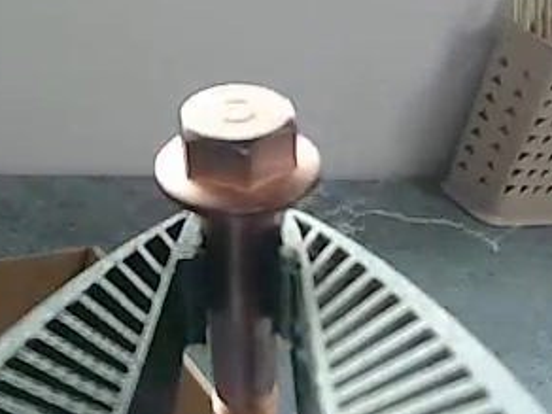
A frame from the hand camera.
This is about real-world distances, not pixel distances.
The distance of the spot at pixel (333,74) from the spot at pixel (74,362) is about 20.9 inches.
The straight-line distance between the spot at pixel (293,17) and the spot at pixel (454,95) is 7.0 inches.
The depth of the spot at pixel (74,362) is 3.9 inches.
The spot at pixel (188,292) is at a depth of 4.9 inches.
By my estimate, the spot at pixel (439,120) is 27.2 inches from the camera.
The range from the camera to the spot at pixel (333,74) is 24.1 inches.
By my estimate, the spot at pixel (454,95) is 26.9 inches from the camera.
